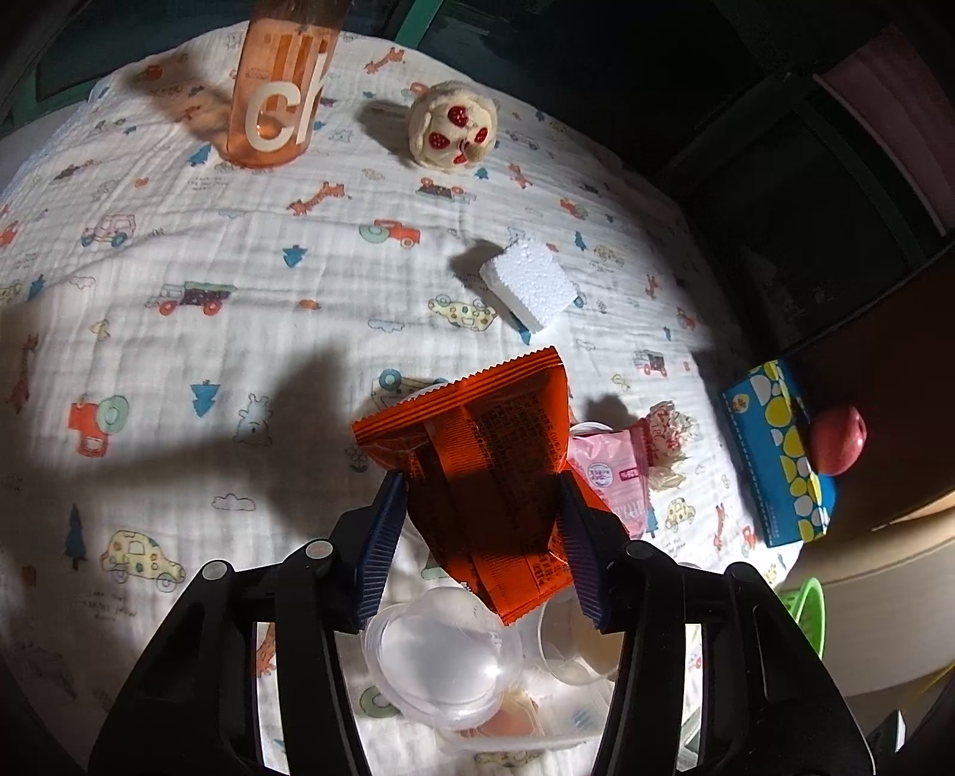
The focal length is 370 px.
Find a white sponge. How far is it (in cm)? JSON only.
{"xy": [525, 276], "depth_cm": 24.9}
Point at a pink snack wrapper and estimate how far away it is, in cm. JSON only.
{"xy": [612, 462], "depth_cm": 21.5}
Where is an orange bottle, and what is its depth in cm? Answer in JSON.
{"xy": [256, 130], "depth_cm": 17.5}
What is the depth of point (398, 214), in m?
0.253
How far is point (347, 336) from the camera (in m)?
0.196
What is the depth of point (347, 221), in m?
0.228
